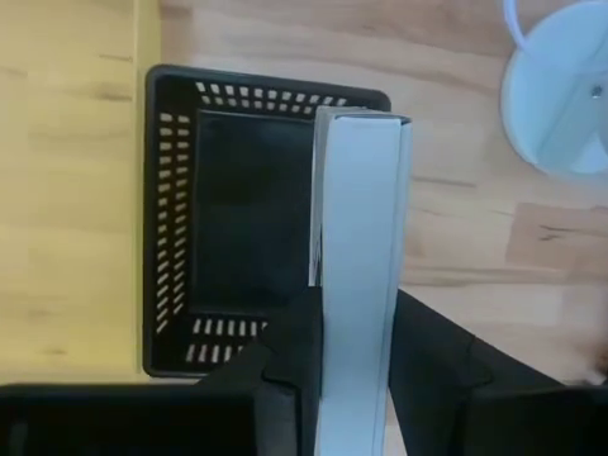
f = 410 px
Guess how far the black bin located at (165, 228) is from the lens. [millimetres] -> 215
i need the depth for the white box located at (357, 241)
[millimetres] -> 85
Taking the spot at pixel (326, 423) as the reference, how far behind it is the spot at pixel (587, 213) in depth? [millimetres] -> 190
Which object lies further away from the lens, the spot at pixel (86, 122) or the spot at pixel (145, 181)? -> spot at pixel (86, 122)
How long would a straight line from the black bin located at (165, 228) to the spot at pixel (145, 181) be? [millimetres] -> 32
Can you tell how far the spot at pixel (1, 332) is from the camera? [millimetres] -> 260
